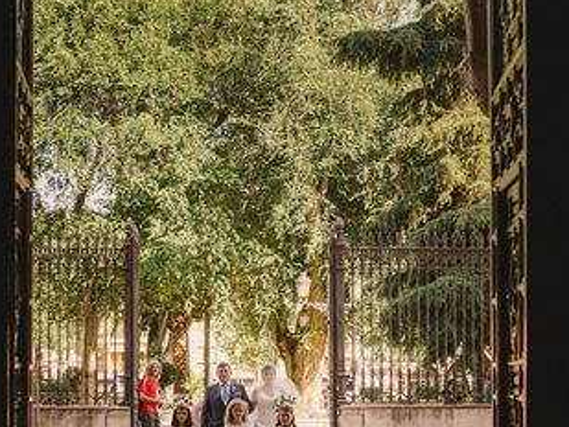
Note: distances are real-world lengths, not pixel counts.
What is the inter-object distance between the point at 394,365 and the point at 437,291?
1138mm

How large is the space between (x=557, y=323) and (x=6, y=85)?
2.32 m

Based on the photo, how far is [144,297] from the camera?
2762 centimetres

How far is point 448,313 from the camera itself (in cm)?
1668

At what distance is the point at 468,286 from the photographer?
16605 millimetres

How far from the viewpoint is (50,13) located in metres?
26.1

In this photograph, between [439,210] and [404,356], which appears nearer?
[404,356]

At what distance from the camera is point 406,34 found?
722 inches

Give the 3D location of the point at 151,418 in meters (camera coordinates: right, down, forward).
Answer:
(-1.59, 2.45, 17.74)

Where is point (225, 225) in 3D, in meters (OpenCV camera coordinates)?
(-1.07, 0.22, 26.74)

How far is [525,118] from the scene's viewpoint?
5828 mm

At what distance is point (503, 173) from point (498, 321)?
70cm

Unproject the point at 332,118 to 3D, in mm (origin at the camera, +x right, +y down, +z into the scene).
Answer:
(905, -1793, 27785)

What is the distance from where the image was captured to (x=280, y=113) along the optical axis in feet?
91.0

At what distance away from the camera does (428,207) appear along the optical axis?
20.0 meters

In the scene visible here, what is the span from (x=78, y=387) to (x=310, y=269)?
11.4 metres

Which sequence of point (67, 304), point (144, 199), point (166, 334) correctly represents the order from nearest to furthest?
point (67, 304) → point (144, 199) → point (166, 334)

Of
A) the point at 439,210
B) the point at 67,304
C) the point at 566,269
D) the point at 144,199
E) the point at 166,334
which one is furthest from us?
the point at 166,334

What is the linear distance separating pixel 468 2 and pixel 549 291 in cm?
575

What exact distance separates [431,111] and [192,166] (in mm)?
7814

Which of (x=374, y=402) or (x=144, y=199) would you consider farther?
(x=144, y=199)

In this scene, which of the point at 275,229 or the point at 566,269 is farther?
the point at 275,229

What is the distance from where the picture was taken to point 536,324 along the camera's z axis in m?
5.70
